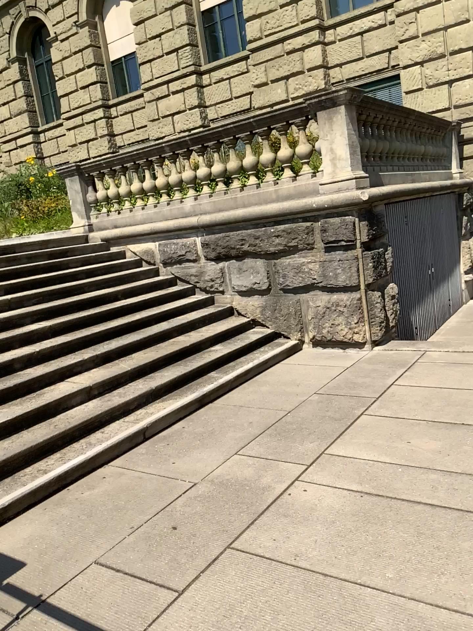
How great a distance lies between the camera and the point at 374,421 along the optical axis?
158 inches

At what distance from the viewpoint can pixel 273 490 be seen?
3.17 metres

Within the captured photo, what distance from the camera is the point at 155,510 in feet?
10.2

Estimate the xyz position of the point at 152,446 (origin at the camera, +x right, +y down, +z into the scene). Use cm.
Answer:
(-64, 106, 404)

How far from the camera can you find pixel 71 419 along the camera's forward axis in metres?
4.28

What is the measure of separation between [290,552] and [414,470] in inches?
41.9

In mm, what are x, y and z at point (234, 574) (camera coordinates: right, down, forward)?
(-6, 1233, 2436)

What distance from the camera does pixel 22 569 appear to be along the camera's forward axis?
2730 mm

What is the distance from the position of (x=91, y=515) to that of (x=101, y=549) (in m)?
0.40

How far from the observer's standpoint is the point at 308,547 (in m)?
2.56

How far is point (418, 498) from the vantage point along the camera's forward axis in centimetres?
288

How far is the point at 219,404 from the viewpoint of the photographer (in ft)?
16.0

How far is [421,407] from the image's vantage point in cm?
421

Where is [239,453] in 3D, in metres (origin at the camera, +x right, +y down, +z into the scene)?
(0.03, 1.04, 3.76)

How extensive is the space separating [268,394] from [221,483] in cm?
170

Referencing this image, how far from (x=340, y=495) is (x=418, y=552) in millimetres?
640
